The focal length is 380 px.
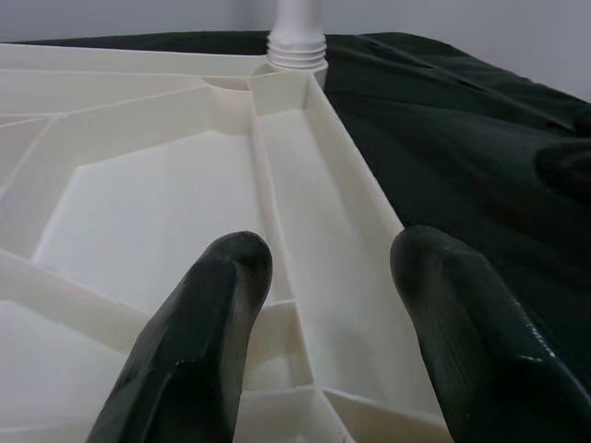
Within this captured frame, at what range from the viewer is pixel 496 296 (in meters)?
0.064

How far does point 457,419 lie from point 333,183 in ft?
0.491

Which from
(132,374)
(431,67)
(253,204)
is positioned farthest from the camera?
(431,67)

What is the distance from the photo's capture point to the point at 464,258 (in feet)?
0.242

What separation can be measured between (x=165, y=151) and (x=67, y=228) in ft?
0.261

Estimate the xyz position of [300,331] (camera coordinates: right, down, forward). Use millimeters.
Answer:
(0, 34, 115)

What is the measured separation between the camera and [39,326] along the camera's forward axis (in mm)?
127

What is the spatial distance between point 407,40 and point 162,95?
0.445 metres

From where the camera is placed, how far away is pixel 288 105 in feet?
0.901

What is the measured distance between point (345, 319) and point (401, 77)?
0.392m

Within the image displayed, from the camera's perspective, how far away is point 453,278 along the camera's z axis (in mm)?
70

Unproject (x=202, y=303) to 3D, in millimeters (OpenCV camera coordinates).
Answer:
(-17, 14, 65)

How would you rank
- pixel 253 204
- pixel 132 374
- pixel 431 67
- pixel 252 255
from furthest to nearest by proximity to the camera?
pixel 431 67 → pixel 253 204 → pixel 252 255 → pixel 132 374

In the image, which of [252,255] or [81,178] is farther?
[81,178]

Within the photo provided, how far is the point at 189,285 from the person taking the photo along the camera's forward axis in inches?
2.71

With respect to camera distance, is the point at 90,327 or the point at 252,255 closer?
the point at 252,255

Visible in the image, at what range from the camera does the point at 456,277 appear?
7.0 centimetres

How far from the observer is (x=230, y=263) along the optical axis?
7.6cm

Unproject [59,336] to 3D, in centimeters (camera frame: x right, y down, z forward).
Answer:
(-8.1, 3.9, 12.5)

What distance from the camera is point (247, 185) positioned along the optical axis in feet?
0.679

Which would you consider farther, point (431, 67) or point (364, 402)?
point (431, 67)

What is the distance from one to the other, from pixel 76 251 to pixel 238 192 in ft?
0.266

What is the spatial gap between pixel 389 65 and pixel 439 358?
0.479 meters
